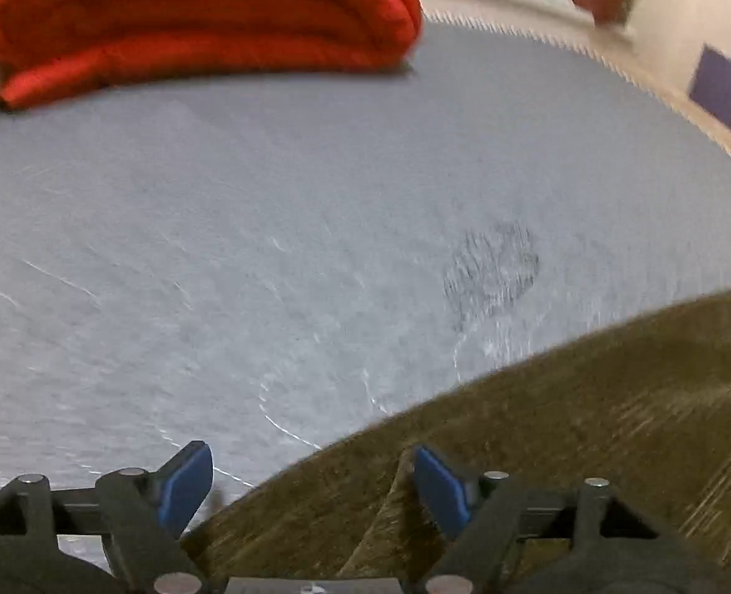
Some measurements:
From the camera, how far is pixel column 50, row 400? (Unit: cm) Just the number.
=> 20.1
How far does pixel column 436, row 74 lie from the point of view of this shot? (Unit: cm) Just the number.
=> 65.8
What's the camera-distance offset of pixel column 177, row 72 beyond pixel column 12, row 195? (Unit: cm) Just the number.
=> 17.5
